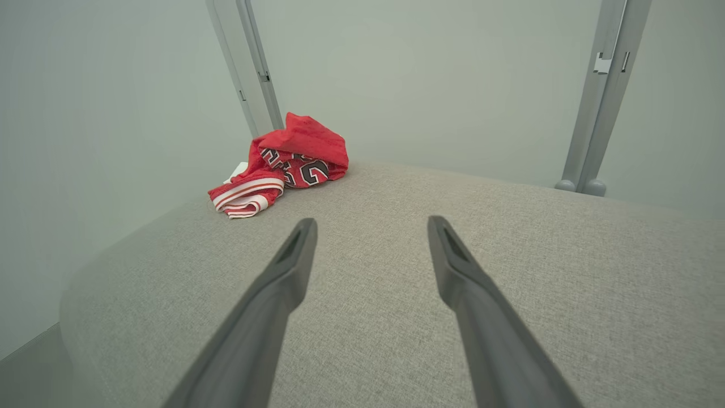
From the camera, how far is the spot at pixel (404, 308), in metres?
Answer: 0.235 m.
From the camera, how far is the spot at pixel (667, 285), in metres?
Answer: 0.215 m.
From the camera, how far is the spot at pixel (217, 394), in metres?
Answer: 0.051 m.
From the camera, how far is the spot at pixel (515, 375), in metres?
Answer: 0.055 m.
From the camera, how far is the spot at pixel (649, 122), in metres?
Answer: 0.491 m.
